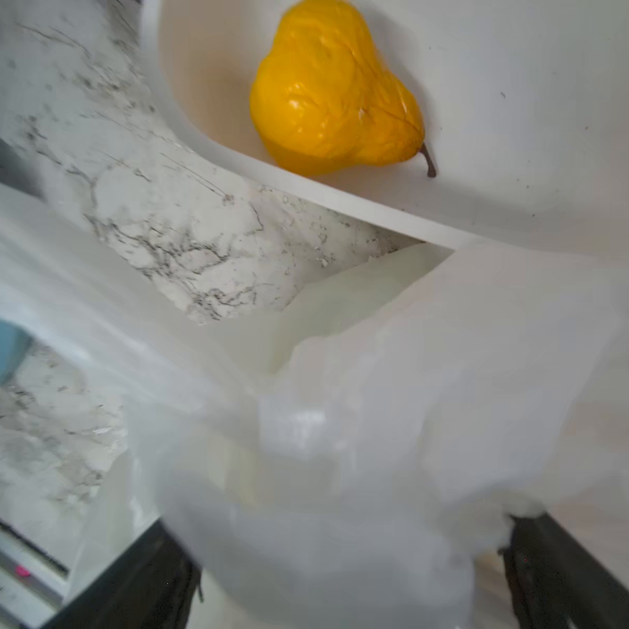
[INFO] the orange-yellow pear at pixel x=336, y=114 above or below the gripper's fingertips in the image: above
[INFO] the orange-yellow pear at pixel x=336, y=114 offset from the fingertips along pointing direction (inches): 4.3
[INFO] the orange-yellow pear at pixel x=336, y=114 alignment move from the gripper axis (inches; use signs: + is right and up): [-0.2, 3.6]
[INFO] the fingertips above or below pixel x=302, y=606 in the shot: above
